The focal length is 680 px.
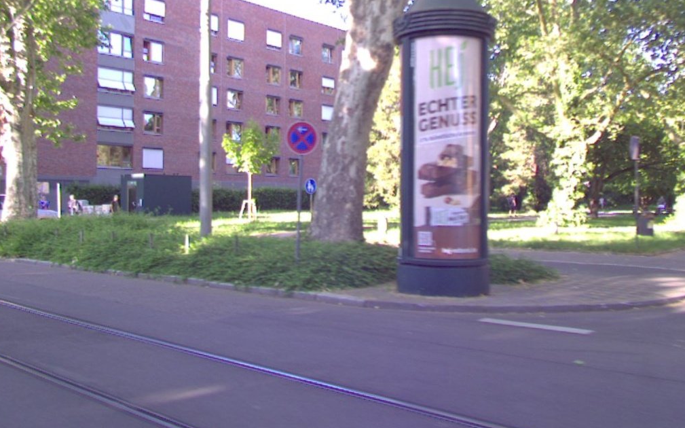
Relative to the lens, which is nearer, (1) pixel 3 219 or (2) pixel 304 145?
(2) pixel 304 145

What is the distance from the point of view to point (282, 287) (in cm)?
1184

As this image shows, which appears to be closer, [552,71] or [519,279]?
[519,279]

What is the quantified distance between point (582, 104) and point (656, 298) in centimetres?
2226

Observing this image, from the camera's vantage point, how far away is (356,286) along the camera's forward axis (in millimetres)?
11689

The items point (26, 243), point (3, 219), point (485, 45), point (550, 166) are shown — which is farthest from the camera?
point (550, 166)

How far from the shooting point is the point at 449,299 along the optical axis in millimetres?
10362

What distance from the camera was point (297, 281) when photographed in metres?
11.7

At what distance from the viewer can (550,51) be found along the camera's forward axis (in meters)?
27.7

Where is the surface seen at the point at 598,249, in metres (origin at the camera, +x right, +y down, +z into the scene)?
(6.97, 0.94, 18.46)

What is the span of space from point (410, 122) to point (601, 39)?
649 inches

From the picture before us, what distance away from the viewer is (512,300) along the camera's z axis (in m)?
10.2

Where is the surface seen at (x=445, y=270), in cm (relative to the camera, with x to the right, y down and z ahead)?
(157, 84, 1038)

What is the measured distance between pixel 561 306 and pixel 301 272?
4.30m

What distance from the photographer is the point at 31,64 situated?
77.1 ft

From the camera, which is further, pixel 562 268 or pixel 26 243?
pixel 26 243

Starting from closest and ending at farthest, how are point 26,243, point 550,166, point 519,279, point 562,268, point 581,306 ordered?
point 581,306 → point 519,279 → point 562,268 → point 26,243 → point 550,166

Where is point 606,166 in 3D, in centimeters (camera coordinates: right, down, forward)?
(1801, -319, 4608)

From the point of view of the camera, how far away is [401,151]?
11.1 metres

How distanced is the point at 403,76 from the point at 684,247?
43.6 feet

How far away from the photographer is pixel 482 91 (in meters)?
10.7

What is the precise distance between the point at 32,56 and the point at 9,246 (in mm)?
7318

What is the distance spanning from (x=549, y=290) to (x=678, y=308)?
1896 millimetres
